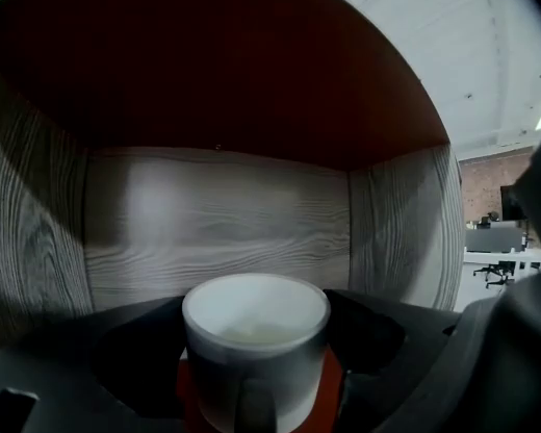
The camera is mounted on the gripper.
How far would I have to move to get from the point at (210, 80) to the point at (279, 120) in a straight line?
(1) 2.1 inches
(2) 0.5 inches
(3) 4.4 inches
(4) 1.0 inches
=> (1)
How far would I have to move to get from the point at (327, 260) to the point at (147, 209) in a straight line?
(1) 8.4 inches
(2) 12.9 inches
=> (1)
How far would I have to move to get from the point at (349, 237) to the point at (282, 260) in a straight line?
(1) 2.1 inches
(2) 4.5 inches
(3) 3.1 inches
=> (2)
What's the camera depth reading for the point at (327, 260)?
(1) 12.0 inches
(2) 7.9 inches
(3) 5.2 inches
=> (2)
Under 20 inches from the camera, the point at (282, 260)?
(1) Yes
(2) No
=> (1)
